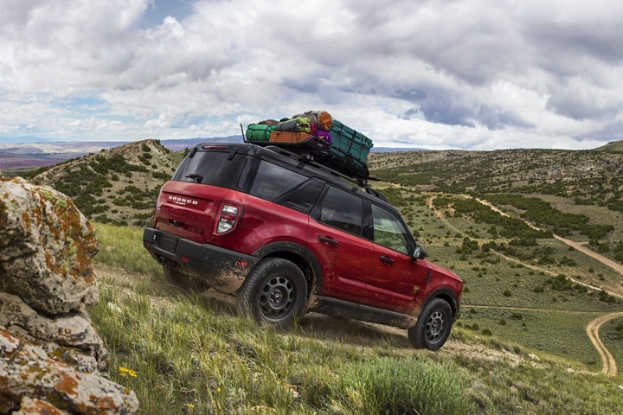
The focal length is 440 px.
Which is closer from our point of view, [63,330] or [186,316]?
[63,330]

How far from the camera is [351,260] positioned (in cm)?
559

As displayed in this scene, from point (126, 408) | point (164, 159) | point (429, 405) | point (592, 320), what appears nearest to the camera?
point (126, 408)

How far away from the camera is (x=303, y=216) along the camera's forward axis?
524 centimetres

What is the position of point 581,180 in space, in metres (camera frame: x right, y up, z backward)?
(46.60, 4.70, -75.12)

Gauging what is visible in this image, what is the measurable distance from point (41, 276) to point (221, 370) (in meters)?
1.38

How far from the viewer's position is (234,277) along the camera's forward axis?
479cm

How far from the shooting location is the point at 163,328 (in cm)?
385

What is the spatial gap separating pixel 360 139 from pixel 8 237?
18.2ft

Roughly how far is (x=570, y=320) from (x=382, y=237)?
75.6ft

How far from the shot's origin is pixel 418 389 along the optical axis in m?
3.32

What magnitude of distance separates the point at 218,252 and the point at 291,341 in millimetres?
1234

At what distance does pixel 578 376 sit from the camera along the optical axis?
8578mm

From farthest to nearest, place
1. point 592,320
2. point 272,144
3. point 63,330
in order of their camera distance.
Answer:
point 592,320, point 272,144, point 63,330

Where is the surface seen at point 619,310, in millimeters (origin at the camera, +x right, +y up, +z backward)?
(18675, -6260, -26391)

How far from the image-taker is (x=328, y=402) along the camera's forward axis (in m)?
3.28

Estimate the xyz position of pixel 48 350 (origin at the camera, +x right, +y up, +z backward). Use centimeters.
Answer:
(-147, -80, -243)

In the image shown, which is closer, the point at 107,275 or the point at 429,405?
the point at 429,405

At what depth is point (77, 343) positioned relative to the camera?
2639 mm

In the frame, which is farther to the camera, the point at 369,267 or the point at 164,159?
the point at 164,159

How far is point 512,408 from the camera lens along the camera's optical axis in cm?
434

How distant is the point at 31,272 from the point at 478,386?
4.24m

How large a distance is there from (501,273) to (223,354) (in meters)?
32.2
